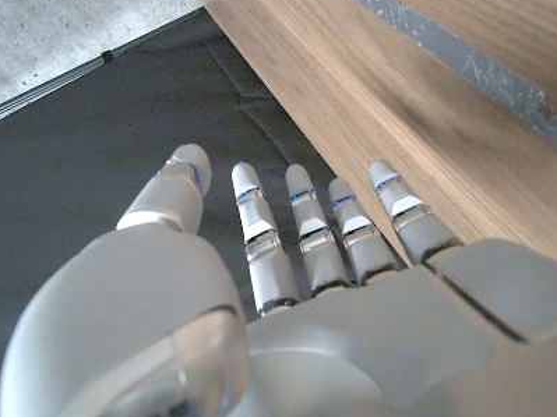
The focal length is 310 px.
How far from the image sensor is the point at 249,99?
644 mm

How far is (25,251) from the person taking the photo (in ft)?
1.863

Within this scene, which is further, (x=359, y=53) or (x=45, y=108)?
(x=45, y=108)

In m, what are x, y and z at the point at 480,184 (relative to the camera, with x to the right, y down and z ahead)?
(0.149, -0.016, 0.229)

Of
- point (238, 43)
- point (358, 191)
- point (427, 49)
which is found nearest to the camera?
point (427, 49)

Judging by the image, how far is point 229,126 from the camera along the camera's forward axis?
2.025 feet

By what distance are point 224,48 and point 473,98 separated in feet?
2.138

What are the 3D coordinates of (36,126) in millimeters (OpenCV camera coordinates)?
(-560, -175, 724)

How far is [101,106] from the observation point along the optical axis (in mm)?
715

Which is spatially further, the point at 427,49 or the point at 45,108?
the point at 45,108

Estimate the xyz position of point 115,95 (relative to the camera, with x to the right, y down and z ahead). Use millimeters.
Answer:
(-378, -240, 724)

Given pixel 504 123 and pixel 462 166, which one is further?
pixel 462 166

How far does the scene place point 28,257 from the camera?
1.840ft

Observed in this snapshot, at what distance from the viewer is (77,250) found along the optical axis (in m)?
0.547

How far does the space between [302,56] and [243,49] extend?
1.020 ft

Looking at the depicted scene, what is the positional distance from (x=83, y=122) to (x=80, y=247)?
300 millimetres

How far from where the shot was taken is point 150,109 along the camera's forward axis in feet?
2.235

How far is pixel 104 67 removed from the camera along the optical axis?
782 millimetres

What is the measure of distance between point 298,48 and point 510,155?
0.290m

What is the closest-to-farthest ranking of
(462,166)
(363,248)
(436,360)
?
(436,360) → (363,248) → (462,166)

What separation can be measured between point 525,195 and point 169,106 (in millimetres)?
648

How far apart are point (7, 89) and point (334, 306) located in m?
1.038

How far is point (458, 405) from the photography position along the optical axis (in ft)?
0.169
